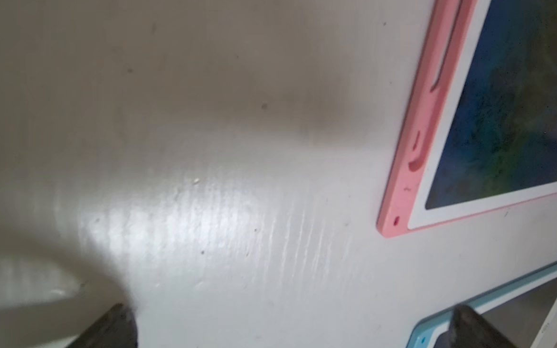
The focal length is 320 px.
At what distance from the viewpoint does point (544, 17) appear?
137 mm

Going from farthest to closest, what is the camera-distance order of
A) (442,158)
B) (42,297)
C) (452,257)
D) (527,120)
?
(452,257) → (527,120) → (442,158) → (42,297)

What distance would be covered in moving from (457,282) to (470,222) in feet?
0.154

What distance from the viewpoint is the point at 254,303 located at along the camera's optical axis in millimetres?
131

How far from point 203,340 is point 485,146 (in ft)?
0.508

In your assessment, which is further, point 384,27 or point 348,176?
point 348,176

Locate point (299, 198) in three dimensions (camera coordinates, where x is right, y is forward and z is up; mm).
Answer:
(8, 118, -8)

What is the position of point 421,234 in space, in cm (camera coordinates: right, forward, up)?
(7.7, 16.9, -2.9)

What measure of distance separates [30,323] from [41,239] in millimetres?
25

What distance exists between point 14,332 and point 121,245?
0.107 ft

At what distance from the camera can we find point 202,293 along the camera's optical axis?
0.380 ft

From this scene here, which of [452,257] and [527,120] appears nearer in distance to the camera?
[527,120]

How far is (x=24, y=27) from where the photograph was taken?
64mm

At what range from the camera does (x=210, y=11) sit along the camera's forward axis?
78 mm

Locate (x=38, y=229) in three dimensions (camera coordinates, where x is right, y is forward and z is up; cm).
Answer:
(-5.9, 8.3, -1.2)

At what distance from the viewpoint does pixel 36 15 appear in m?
0.064

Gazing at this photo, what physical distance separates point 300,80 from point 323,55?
1.1 cm

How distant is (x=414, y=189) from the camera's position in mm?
144

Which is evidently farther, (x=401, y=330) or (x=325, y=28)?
(x=401, y=330)

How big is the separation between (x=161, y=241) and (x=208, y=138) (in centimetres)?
3.3

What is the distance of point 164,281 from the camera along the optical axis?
0.350 feet

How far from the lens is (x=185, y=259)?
107 millimetres

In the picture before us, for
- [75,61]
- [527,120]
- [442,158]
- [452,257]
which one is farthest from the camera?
[452,257]
